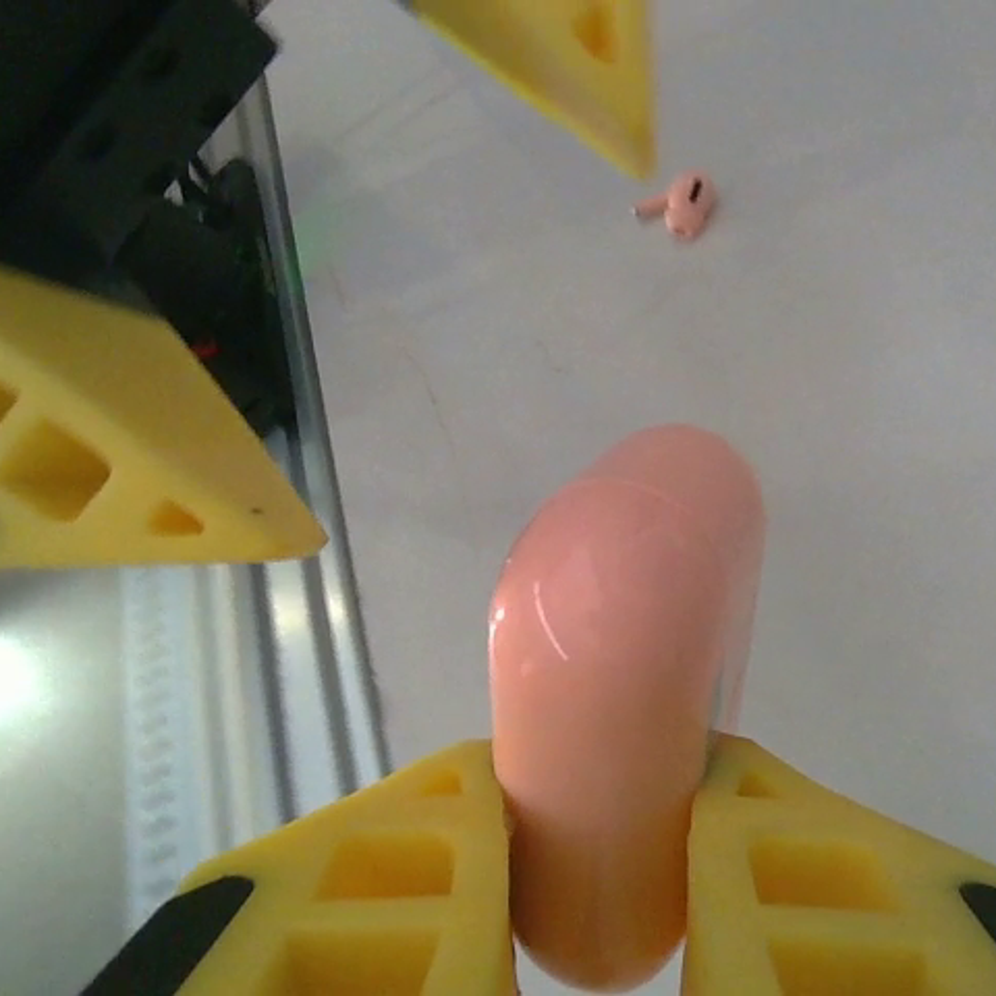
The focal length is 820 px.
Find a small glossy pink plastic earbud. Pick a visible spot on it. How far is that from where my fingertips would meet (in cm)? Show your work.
Where the fingertips would meet: at (603, 789), depth ~ 9.4 cm
Small glossy pink plastic earbud: at (689, 198), depth ~ 28.5 cm
Forward = object depth - fingertip depth = 28.5 - 9.4 = 19.1 cm
Right of the fingertips ~ 3.3 cm
Down from the fingertips ~ -13.9 cm
Distance = sqrt(forward**2 + right**2 + down**2) = sqrt(19.1**2 + 3.3**2 + (-13.9)**2) = 23.9 cm
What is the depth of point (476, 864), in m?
0.066
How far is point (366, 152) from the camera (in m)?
0.417
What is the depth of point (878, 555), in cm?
22.2
